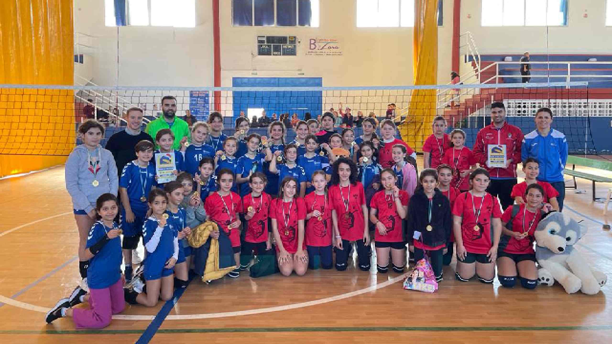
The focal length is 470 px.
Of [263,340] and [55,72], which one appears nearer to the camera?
[263,340]

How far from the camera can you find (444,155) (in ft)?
20.7

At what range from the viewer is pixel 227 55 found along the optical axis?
2064 cm

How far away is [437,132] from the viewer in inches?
255

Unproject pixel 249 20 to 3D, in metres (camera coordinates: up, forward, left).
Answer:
(6.62, 20.61, 2.45)

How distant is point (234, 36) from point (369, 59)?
601 cm

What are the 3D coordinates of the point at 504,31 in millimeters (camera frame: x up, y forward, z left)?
(6180, 20766, -8747)

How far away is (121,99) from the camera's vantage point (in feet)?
67.5

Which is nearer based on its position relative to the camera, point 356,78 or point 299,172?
point 299,172

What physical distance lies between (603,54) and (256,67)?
50.6 feet

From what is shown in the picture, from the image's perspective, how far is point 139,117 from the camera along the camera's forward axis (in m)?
5.27

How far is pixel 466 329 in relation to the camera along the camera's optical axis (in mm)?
3865

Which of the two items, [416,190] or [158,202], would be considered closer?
[158,202]

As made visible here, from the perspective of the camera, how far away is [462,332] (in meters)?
3.81

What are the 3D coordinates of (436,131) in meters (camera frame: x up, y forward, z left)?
(0.56, 6.50, -1.80)

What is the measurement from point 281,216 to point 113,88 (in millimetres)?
5370

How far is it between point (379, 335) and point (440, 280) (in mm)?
1537

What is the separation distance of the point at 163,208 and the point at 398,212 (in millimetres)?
2516

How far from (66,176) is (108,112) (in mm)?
11722

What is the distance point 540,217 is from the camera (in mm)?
4945

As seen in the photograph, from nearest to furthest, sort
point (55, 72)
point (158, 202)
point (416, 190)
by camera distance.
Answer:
point (158, 202)
point (416, 190)
point (55, 72)

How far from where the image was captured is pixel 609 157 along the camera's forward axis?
1756 centimetres

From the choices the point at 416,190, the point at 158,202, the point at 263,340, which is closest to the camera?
the point at 263,340
